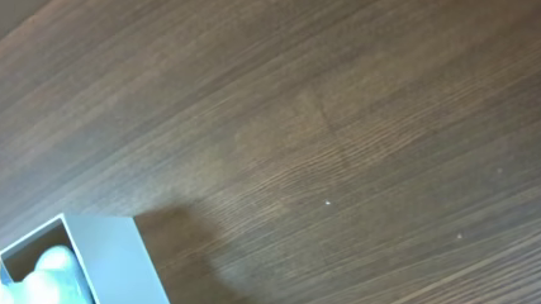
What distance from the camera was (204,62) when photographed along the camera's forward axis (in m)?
0.459

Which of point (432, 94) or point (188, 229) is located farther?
point (188, 229)

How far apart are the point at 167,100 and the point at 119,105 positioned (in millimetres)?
62

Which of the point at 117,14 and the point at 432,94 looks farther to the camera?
the point at 117,14

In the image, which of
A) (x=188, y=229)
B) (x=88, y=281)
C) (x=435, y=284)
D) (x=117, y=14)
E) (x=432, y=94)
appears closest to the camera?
(x=88, y=281)

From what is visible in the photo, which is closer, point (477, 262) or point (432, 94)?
point (477, 262)

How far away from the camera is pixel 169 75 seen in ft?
1.538

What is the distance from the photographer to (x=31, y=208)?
49.0 cm

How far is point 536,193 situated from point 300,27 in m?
0.271

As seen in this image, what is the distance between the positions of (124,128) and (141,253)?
146mm

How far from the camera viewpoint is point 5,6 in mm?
518

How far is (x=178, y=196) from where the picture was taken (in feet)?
1.436

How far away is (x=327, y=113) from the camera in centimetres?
41.0

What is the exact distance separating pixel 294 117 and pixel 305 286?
16.7 centimetres

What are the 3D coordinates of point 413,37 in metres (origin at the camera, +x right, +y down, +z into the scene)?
(0.137, -0.110, 0.401)

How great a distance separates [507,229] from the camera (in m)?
0.346

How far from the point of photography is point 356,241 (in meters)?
0.378

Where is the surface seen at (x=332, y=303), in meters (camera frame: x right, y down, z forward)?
(0.058, 0.141, 0.373)

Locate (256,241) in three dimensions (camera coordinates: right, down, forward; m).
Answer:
(-0.014, 0.089, 0.405)

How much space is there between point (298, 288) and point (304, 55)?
233 millimetres

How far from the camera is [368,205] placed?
382mm

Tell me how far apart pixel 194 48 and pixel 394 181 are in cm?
25.9

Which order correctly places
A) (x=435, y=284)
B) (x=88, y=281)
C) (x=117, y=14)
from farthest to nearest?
(x=117, y=14)
(x=435, y=284)
(x=88, y=281)
